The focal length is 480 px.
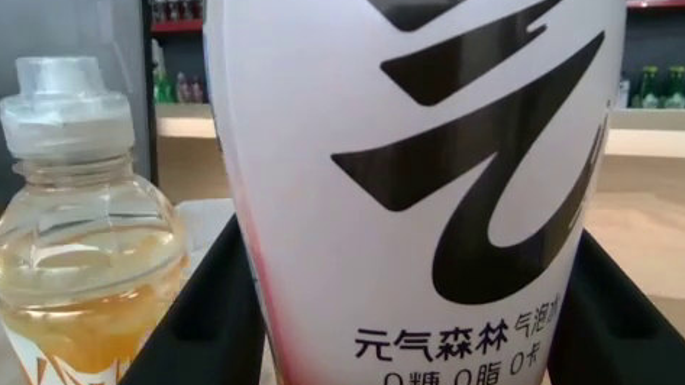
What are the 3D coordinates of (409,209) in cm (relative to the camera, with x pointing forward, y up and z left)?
(6.4, -0.2, -0.9)

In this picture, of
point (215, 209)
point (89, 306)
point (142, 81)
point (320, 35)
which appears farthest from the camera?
point (142, 81)

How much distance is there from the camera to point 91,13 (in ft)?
1.391

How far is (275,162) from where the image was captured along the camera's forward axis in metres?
0.065

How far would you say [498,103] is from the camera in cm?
6.0

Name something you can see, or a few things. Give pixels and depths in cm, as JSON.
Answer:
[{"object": "orange drink bottle", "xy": [74, 303], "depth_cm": 13.7}, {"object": "large white bottle", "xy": [417, 172], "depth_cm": 6.2}]

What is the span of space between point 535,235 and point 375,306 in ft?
0.085

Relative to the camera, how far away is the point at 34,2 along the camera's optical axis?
1.419 feet

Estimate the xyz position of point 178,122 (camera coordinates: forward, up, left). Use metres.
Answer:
(0.451, 0.065, 0.151)

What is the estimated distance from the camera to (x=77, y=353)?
0.142 metres

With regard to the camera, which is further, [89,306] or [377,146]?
[89,306]

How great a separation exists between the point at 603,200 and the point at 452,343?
387mm

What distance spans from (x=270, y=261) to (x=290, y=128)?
0.024 m

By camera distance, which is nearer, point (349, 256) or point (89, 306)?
point (349, 256)

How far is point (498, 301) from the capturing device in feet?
0.236

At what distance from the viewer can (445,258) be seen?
67 mm

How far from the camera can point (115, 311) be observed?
0.479 ft

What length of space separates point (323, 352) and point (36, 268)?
100 mm
